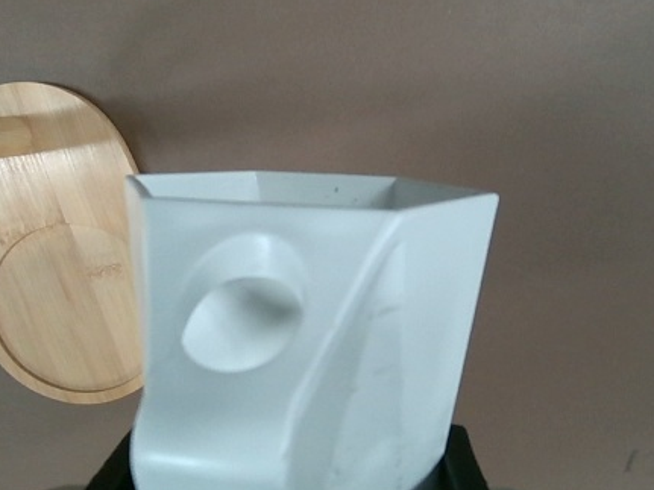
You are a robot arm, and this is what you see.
From where the picture was taken, the cup seen at (307, 378) is about 0.094m away.
The actual distance between the spot at pixel (386, 354) and the cup seen at (307, 378) is close to 0.023m.
Measured point to point, the spot at pixel (592, 166) and the spot at pixel (320, 237) are 0.350m apart.
Of the spot at pixel (251, 153) and the spot at pixel (364, 424), the more remote from the camera is the spot at pixel (251, 153).
